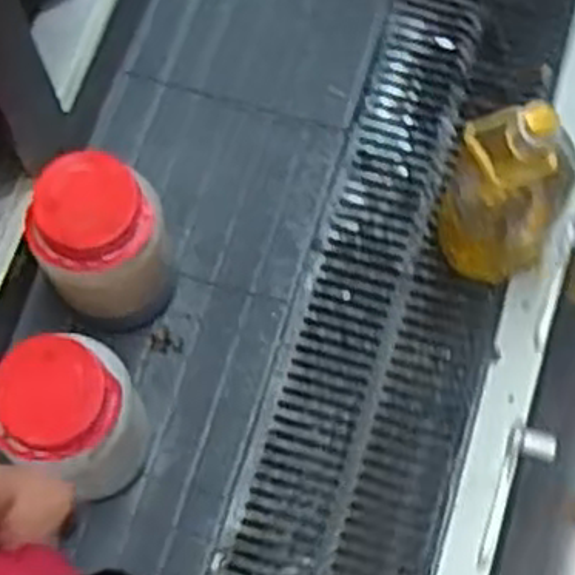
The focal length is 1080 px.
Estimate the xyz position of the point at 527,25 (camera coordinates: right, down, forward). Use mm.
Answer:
(413, -450, 1882)

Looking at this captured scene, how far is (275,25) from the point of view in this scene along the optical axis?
73.14 inches

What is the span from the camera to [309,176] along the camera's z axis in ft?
5.563

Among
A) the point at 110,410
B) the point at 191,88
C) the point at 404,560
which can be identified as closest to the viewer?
the point at 110,410

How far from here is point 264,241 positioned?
164.4cm

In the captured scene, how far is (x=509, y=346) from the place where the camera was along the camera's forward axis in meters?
1.581

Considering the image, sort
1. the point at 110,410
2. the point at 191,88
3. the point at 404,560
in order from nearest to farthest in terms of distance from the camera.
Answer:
the point at 110,410 < the point at 404,560 < the point at 191,88

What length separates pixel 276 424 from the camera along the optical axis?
5.136 ft

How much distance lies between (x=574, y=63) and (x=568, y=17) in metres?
0.128

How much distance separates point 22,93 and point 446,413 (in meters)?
0.734

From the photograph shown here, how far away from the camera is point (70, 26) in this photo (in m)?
1.552

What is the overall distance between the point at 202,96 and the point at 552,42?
0.583 metres

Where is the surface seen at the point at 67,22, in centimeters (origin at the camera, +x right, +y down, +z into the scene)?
(-31.2, -37.5, 153.9)

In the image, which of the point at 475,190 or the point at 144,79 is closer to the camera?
the point at 475,190

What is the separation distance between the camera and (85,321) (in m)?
1.577

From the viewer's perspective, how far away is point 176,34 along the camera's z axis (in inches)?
72.17

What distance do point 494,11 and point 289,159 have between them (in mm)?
501

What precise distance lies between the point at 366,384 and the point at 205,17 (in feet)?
2.313

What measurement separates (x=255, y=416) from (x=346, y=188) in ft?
1.286

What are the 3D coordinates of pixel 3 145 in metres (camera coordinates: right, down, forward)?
(-0.372, -0.186, 1.422)

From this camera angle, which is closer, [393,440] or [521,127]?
[521,127]

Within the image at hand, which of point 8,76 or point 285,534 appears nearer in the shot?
point 8,76

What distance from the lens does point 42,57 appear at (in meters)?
1.464
